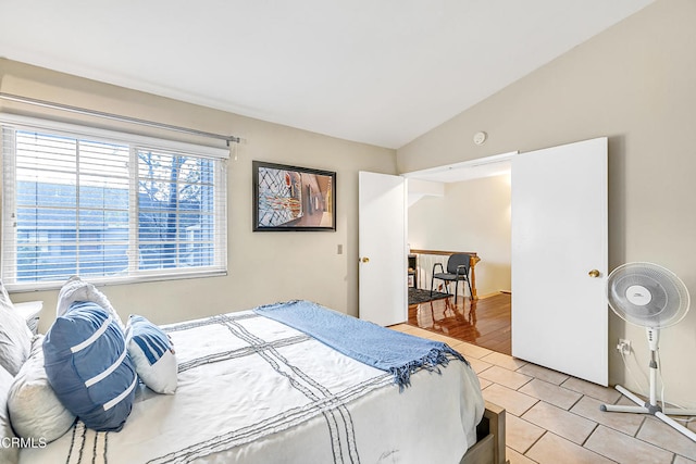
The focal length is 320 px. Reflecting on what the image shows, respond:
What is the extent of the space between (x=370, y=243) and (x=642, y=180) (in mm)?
2535

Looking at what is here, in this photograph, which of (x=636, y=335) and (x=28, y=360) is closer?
(x=28, y=360)

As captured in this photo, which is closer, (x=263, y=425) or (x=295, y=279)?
(x=263, y=425)

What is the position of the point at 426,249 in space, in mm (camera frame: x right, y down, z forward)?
(1883, 416, 7758)

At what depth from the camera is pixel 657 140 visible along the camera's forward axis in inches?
91.1

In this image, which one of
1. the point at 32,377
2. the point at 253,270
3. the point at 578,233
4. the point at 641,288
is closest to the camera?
the point at 32,377

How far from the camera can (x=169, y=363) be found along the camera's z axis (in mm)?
1249

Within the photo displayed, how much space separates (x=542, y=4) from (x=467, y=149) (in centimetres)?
148

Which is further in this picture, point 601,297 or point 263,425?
point 601,297

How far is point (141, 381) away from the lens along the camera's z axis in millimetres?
1250

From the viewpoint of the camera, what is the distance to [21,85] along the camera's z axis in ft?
7.15

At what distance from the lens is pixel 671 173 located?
7.42 ft

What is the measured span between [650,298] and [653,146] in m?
1.10

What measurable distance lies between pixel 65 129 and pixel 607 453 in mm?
3965

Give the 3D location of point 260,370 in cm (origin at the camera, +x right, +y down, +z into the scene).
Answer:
(-38, 60, 142)

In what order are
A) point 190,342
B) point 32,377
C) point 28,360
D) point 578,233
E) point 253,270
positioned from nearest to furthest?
point 32,377, point 28,360, point 190,342, point 578,233, point 253,270

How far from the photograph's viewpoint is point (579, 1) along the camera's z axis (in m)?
2.21

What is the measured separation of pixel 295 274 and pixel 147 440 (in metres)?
2.51

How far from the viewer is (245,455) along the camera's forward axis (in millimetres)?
931

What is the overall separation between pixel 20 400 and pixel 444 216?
7221mm

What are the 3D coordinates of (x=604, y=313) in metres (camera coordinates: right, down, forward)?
(1.97, 0.63, 2.50)

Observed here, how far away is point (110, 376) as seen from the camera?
1023mm

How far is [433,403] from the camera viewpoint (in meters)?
1.37
